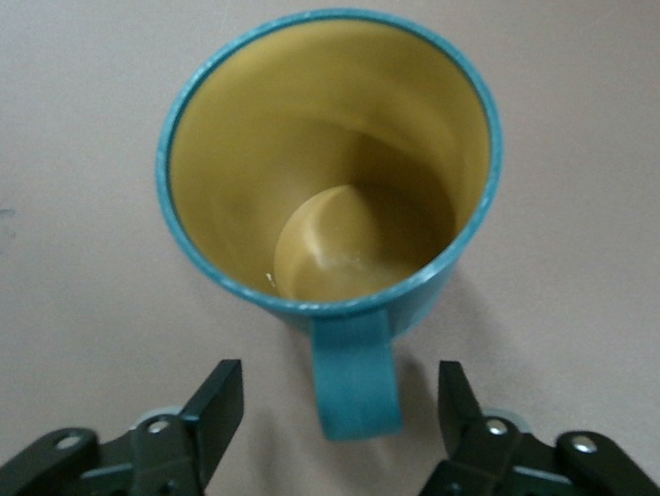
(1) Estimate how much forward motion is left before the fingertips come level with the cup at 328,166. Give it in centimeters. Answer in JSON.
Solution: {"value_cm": 2.9}
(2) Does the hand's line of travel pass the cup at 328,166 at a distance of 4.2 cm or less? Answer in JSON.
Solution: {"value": false}
